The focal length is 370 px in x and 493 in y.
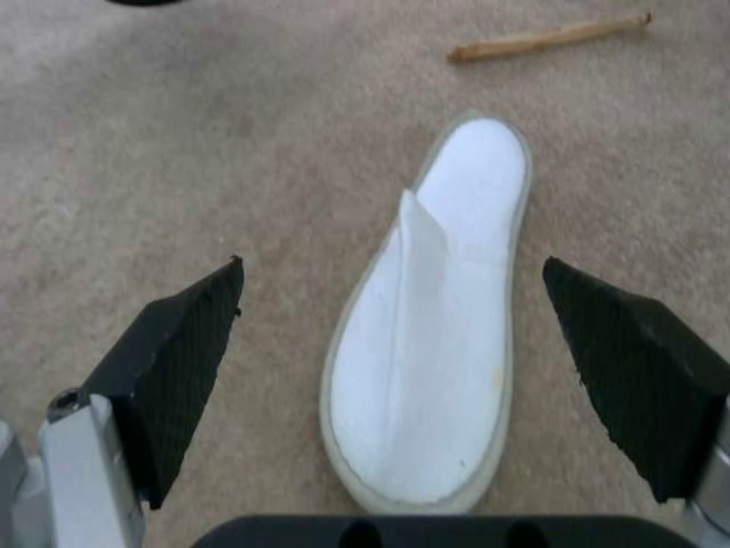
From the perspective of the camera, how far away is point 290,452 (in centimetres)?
20.1

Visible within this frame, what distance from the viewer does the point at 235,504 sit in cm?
18.9

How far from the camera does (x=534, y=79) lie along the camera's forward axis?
1.193ft

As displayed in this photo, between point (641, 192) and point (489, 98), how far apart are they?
0.142 metres

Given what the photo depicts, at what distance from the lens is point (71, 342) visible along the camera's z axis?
0.235 metres

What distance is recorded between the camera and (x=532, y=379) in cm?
21.7

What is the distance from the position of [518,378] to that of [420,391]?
0.071 m

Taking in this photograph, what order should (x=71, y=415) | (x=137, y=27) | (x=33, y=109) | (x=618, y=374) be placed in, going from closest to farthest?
(x=71, y=415), (x=618, y=374), (x=33, y=109), (x=137, y=27)

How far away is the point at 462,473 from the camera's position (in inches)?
7.05

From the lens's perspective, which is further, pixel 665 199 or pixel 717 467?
pixel 665 199

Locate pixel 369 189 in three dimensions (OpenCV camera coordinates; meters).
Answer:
(0.003, -0.051, 0.295)

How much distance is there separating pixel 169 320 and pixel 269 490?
13.1cm

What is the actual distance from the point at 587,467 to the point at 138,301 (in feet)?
0.949

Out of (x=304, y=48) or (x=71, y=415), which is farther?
(x=304, y=48)

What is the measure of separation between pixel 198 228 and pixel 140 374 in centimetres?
22.5

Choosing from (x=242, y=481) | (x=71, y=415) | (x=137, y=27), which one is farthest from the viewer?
(x=137, y=27)

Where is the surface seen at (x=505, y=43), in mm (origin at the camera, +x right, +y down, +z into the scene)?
(150, -186, 387)

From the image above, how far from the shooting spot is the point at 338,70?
14.85 inches

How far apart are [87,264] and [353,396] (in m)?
0.219

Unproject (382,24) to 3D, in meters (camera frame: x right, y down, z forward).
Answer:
(0.019, -0.217, 0.420)

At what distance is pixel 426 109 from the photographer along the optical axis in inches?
13.53

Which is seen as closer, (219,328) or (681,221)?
(219,328)

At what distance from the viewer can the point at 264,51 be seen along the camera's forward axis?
0.399 metres
